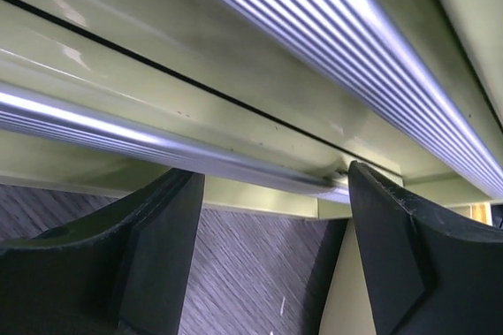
Operator: The yellow-green box at pixel <221, 46>, left of the hand or right of it? Use a full sentence.
Robot: For alignment with the yellow-green box at pixel <221, 46>, the direction of travel is left.
Operator: Range to the yellow-green box at pixel <221, 46>? Measure in inches. Use a full sentence.
Robot: Seen from the camera, the yellow-green box at pixel <221, 46> lies at a depth of 3.2 in.
